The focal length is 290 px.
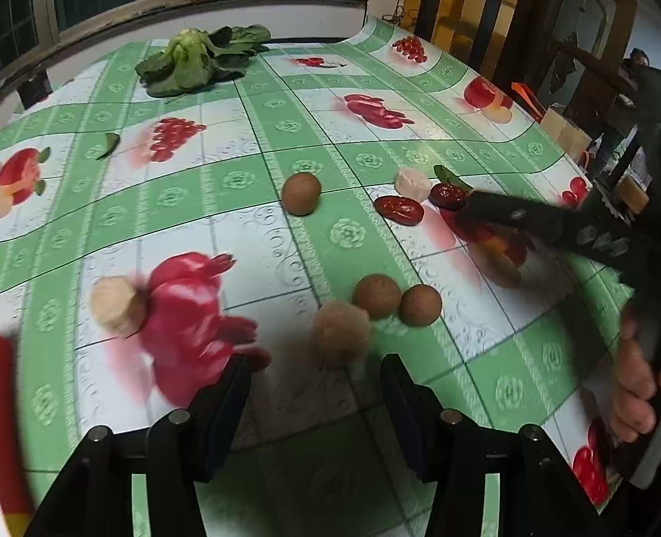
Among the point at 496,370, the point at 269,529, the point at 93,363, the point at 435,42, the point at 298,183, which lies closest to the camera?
the point at 269,529

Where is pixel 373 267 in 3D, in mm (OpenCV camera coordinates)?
(24, -1, 160)

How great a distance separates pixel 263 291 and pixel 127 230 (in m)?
0.104

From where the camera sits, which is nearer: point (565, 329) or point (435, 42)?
point (565, 329)

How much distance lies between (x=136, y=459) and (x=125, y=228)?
0.152m

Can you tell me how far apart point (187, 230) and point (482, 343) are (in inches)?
7.09

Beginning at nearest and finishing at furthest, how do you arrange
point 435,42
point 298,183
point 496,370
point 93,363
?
point 93,363 < point 496,370 < point 298,183 < point 435,42

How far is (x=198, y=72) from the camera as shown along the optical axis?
0.273 m

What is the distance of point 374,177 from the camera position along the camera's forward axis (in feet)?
0.680

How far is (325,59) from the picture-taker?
0.398 m

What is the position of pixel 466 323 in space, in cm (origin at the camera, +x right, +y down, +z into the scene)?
(7.5, 2.9, 14.7)

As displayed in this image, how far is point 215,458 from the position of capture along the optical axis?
0.064 m

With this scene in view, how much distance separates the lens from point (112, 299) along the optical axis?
0.104 m

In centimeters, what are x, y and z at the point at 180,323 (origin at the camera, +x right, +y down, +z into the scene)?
(-7.2, 2.6, 12.8)

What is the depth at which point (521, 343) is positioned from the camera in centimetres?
14.3

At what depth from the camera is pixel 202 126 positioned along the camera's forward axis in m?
0.231

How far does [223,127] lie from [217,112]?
0.129 feet

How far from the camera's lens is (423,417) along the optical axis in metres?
0.075

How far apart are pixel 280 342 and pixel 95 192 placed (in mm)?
196

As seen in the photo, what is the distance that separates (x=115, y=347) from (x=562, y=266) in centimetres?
30.9

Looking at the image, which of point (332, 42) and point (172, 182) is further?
point (332, 42)

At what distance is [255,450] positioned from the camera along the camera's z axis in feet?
0.329

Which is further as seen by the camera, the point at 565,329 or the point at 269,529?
the point at 565,329
